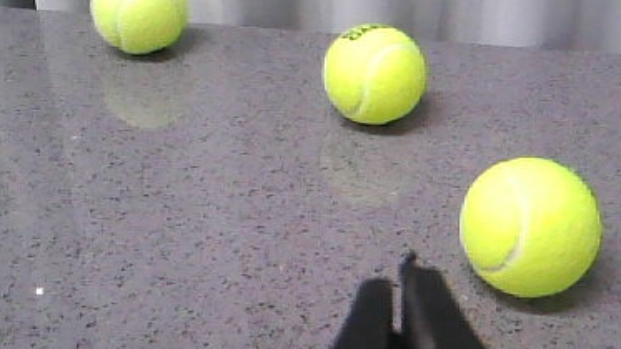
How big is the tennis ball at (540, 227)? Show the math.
Real size ≈ 6.5 cm
Edges: (460, 227), (600, 227)
Apparent size = 600 - 460 = 140 px
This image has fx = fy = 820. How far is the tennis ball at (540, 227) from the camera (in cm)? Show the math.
Distance = focal length * real size / apparent size = 820 * 6.5 / 140 = 38.1 cm
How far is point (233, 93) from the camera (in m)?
0.578
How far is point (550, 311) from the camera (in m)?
0.391
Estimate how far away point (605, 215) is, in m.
0.464
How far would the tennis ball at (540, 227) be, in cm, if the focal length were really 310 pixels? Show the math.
Distance = focal length * real size / apparent size = 310 * 6.5 / 140 = 14.4 cm
